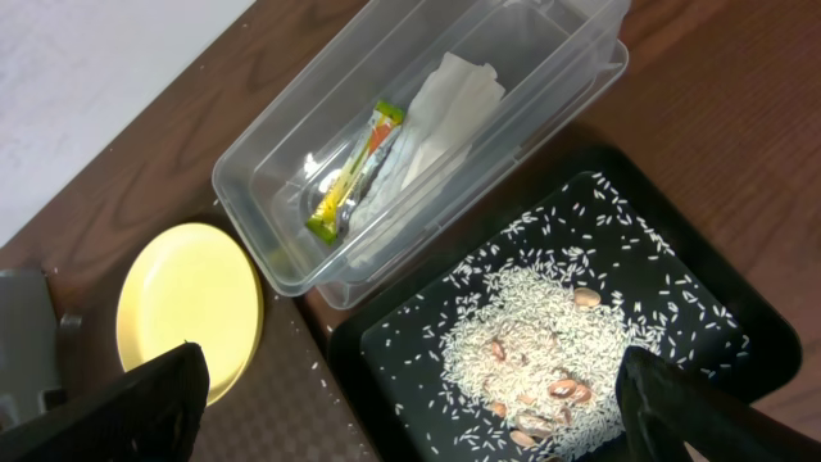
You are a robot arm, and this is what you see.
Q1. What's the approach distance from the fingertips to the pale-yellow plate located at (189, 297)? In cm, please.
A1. 29.5

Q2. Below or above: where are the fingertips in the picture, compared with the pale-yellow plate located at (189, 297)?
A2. below

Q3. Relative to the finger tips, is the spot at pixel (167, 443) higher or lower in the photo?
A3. lower

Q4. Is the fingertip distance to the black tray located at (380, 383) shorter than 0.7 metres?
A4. yes

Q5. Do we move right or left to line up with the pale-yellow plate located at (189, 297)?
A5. left

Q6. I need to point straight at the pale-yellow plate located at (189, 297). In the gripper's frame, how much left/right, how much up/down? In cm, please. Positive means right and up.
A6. (-23.2, -17.5)

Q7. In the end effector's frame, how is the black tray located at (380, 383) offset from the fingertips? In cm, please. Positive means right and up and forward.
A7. (-2.4, -19.6, 19.7)

